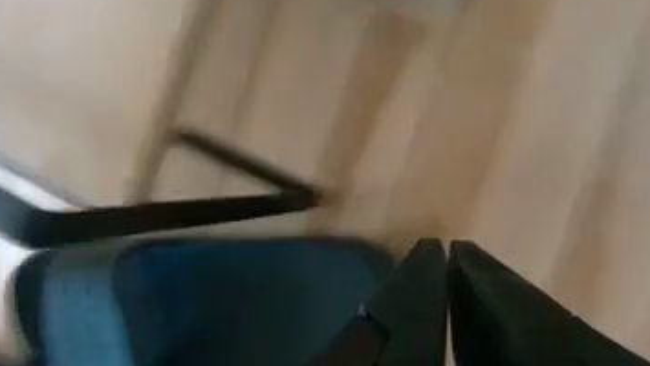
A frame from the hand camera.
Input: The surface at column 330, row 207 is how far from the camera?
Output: About 32 centimetres from the camera.
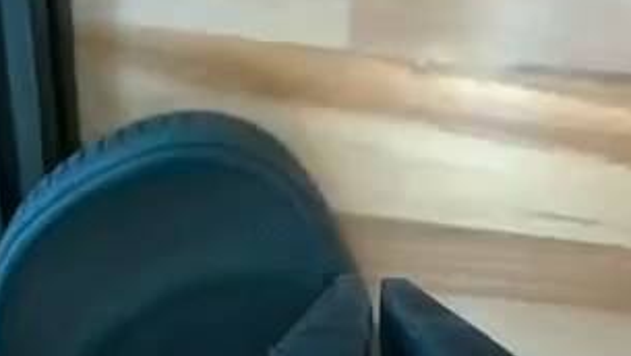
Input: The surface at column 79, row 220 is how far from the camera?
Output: About 14 centimetres from the camera.
